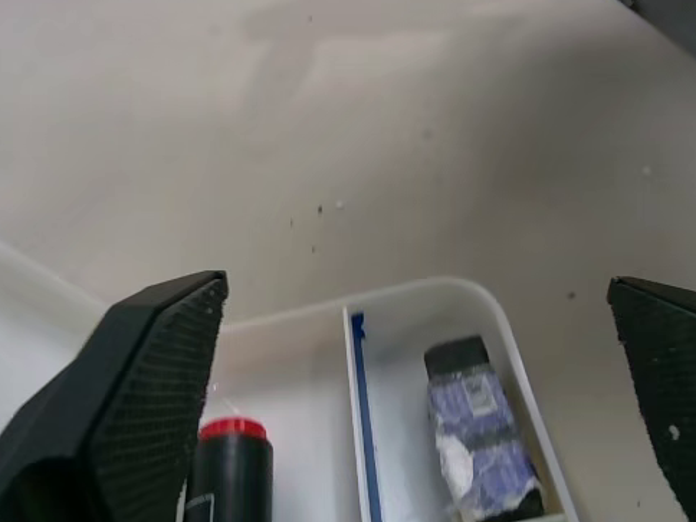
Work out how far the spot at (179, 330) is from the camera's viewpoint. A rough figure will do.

Approximately 81 millimetres.

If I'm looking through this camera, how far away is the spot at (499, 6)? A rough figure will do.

Approximately 274 millimetres.

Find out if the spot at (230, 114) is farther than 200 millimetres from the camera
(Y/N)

Y.

